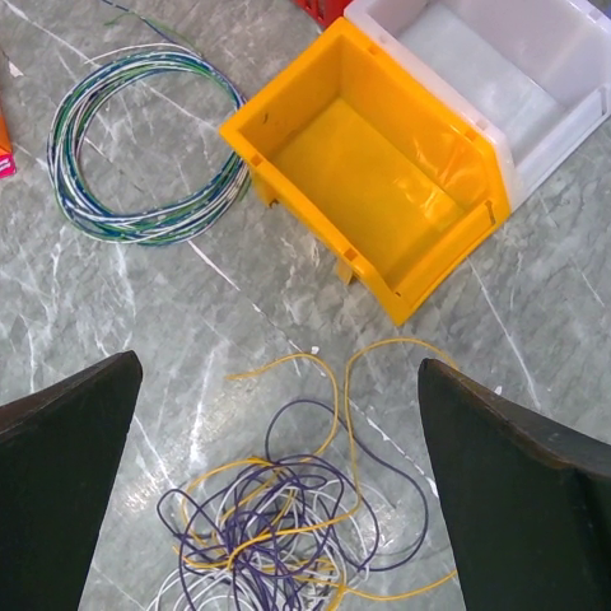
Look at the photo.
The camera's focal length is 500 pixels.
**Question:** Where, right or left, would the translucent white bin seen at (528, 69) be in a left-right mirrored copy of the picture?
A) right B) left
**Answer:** B

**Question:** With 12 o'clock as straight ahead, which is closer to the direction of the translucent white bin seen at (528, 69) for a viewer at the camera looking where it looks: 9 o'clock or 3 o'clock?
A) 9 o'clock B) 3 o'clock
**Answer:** B

